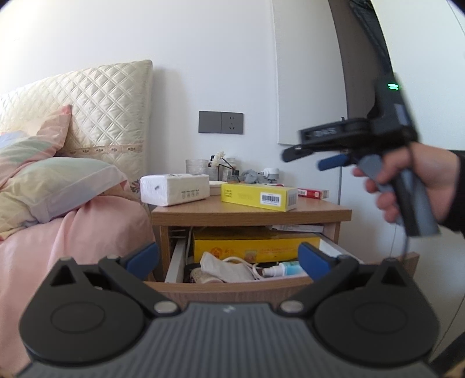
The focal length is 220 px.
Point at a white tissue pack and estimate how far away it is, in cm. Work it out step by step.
Location: (159, 189)
Edge pixels: (174, 174), (175, 204)
Span in pixels = √((175 − 174)² + (204 − 174)²) = 30 px
Real span ≈ 5.8 cm
Depth = focal length × real span ÷ span in pixels = 220 × 5.8 ÷ 30 = 42.5 cm
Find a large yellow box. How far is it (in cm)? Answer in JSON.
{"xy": [255, 244], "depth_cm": 40.8}
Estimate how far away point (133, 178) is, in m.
0.647
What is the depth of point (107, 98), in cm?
58.7
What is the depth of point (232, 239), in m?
0.402
